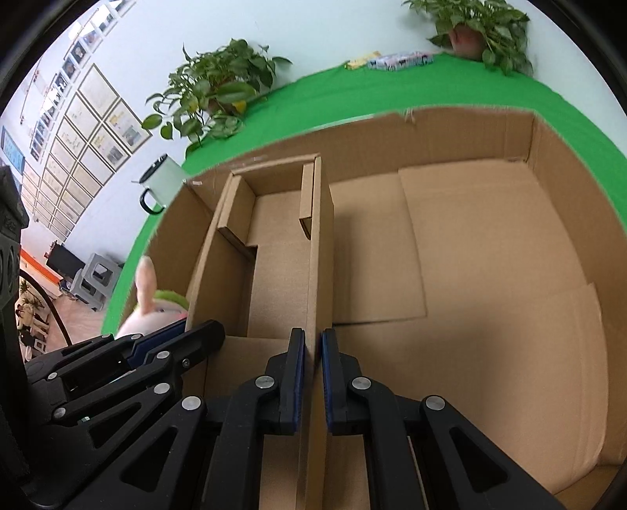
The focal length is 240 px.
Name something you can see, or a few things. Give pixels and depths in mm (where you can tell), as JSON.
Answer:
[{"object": "narrow open cardboard box", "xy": [278, 251], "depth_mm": 178}, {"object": "large open cardboard box", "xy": [541, 165]}, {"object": "white enamel mug", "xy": [163, 184], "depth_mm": 373}, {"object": "pink plush pig", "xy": [147, 310]}]

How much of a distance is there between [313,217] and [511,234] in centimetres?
15.1

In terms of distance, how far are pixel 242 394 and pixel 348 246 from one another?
14.6 cm

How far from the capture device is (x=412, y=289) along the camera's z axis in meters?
0.152

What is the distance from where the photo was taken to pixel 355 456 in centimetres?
11.4

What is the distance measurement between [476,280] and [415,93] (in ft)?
1.295

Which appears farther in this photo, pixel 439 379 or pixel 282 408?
pixel 439 379

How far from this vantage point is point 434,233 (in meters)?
0.165

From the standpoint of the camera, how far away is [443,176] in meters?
0.181

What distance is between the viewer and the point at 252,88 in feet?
1.752

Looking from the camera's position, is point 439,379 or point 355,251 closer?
point 439,379

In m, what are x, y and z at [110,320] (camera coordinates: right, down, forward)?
(-0.376, 0.087, 0.326)

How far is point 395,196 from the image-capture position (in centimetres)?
19.5

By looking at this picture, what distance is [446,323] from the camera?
0.132 m

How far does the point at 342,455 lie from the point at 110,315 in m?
0.464

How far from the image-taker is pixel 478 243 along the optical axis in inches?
5.75

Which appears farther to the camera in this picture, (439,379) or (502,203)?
(502,203)

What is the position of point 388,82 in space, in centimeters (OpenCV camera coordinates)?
(16.8, -42.6, 39.6)
